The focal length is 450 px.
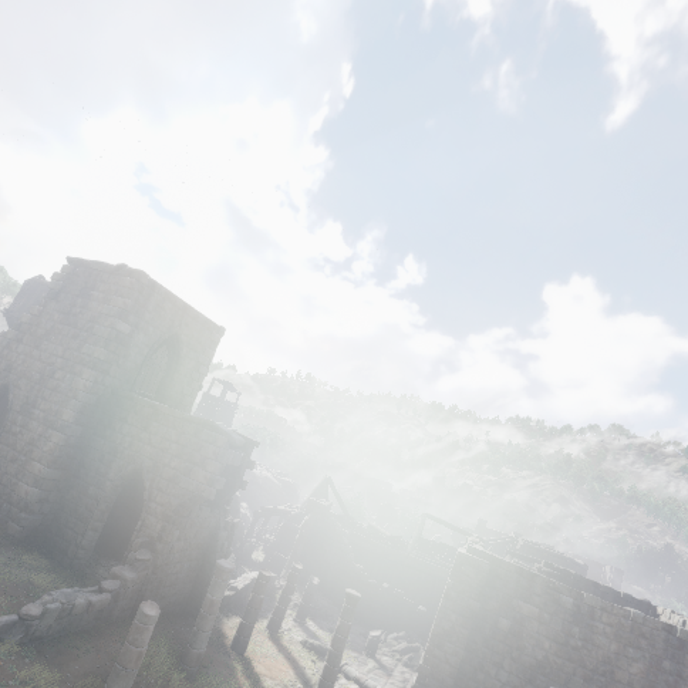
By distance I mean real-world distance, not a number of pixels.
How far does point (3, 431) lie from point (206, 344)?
28.5ft

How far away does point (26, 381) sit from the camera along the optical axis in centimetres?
1751

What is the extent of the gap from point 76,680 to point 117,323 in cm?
1125

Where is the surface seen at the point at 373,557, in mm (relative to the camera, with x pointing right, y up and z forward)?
(2168, -16198, 33135)

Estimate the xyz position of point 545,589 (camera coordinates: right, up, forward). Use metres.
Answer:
(7.60, -9.36, 16.73)

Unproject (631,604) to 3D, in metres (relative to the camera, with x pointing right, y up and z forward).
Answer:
(15.27, -13.96, 23.47)

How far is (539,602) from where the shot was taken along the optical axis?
16.6m

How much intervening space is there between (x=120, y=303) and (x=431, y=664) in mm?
18096

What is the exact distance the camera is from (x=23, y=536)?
50.1 feet

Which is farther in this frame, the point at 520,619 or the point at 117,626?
the point at 520,619

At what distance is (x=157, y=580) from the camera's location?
14833 millimetres

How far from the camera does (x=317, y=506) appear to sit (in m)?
29.2

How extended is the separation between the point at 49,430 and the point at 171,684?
9651 millimetres

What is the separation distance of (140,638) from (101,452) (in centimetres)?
813

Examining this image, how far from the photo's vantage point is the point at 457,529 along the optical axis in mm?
36662

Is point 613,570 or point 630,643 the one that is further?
point 613,570

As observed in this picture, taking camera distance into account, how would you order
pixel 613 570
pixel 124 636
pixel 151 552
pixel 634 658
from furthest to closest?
pixel 613 570
pixel 634 658
pixel 151 552
pixel 124 636

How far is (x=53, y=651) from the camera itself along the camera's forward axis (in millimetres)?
10892

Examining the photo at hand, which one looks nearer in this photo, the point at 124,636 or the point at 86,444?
the point at 124,636

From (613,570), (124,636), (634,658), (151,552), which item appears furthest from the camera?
(613,570)

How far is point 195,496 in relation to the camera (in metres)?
14.7

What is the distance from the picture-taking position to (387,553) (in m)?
33.0

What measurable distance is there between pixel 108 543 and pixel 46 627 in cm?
833
